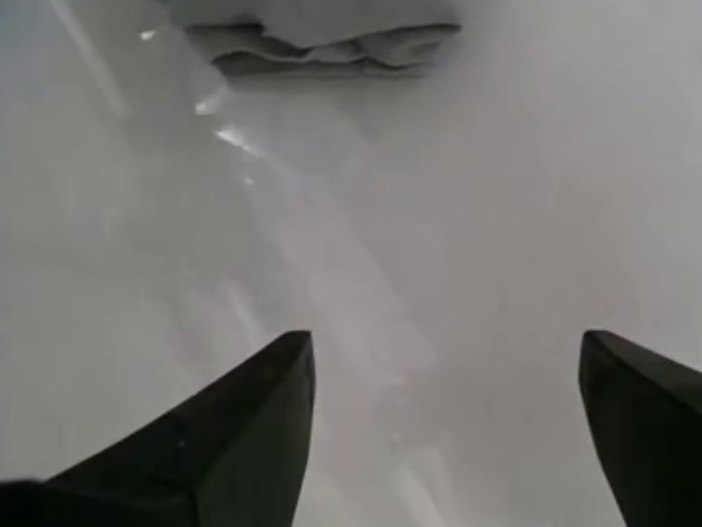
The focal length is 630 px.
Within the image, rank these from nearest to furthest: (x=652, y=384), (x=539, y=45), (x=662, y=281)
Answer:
(x=652, y=384), (x=662, y=281), (x=539, y=45)

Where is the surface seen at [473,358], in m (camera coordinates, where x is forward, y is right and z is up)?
(0.287, 0.056, -0.043)

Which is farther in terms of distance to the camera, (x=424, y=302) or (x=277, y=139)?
(x=277, y=139)

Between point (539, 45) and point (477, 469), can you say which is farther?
point (539, 45)

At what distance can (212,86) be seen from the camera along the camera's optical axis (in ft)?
1.10

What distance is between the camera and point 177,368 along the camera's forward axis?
0.31m

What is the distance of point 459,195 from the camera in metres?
0.30

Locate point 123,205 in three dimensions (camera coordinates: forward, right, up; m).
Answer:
(0.334, -0.117, 0.030)

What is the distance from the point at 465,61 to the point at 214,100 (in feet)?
0.43

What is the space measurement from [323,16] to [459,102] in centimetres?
8.1

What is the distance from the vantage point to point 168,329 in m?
0.32

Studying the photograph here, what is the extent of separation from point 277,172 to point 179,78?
7.8cm

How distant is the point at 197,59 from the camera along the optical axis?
342 millimetres

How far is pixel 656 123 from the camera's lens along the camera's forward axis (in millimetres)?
289

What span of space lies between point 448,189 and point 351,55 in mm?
83

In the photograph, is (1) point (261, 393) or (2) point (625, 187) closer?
(1) point (261, 393)

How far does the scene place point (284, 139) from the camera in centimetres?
32.4

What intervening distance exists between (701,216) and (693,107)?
5.3 centimetres

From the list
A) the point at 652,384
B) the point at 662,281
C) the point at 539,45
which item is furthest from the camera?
the point at 539,45

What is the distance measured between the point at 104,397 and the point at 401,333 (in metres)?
0.15

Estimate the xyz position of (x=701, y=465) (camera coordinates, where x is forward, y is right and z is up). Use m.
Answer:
(0.070, 0.040, -0.023)

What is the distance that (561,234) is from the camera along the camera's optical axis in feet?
0.95

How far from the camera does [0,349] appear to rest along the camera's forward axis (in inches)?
13.09
